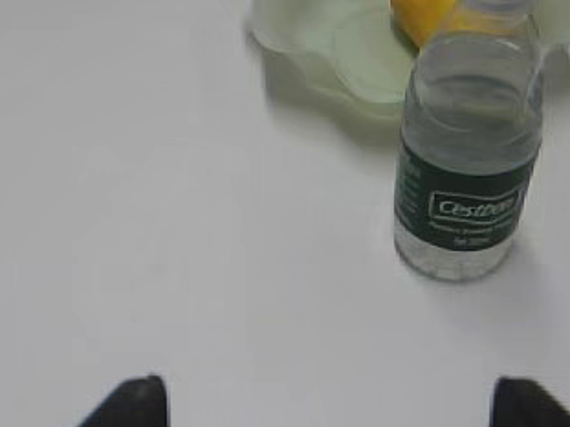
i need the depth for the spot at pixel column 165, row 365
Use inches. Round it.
Somewhere near 16in.
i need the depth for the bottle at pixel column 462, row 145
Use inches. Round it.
Somewhere near 15in.
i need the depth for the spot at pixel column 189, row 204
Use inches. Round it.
Somewhere near 19in.
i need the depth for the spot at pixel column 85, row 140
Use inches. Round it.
Somewhere near 20in.
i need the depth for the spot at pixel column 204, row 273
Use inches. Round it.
Somewhere near 18in.
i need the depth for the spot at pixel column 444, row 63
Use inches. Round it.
Somewhere near 14in.
